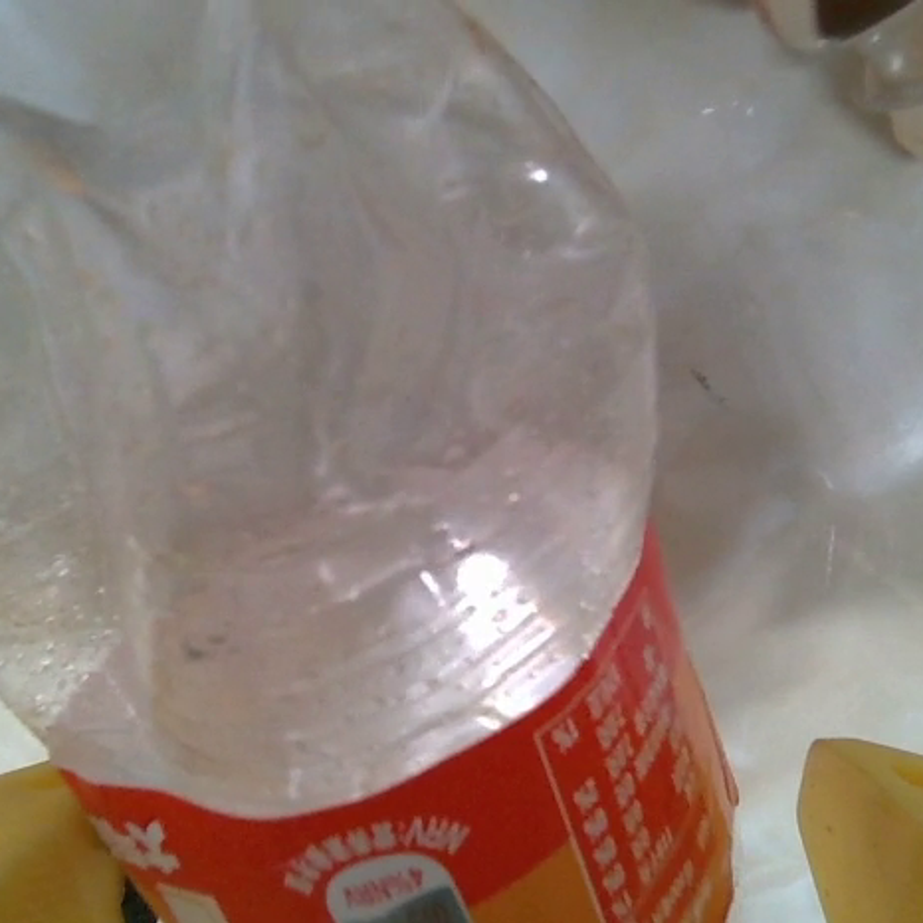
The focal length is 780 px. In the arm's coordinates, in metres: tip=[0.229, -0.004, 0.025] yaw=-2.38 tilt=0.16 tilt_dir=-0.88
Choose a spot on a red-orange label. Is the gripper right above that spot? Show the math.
Red-orange label: at (506, 822)
Going straight down, the gripper lands at: (487, 686)
Offset right in the picture ≈ 0.001 m
Offset up in the picture ≈ 0.016 m (measured in the arm's xy plane; from this camera angle, the point appears below the landing spot)
Picture right, in the arm's axes = (cos(yaw), sin(yaw)) = (cos(-2.38), sin(-2.38)) = (-0.724, -0.690)
Picture up, in the arm's axes = (-sin(yaw), cos(yaw)) = (0.690, -0.724)
Move = offset right × picture right + offset up × picture up = 0.001 × (-0.724, -0.690) + 0.016 × (0.690, -0.724) = (0.010, -0.012) m
New position = tip + move = (0.229, -0.004) + (0.010, -0.012) = (0.239, -0.016) m
Length of the move = √(0.010² + (-0.012)²) = 0.016 m
Lined up (within 0.02 m)? 0.016 < 0.02, so yes
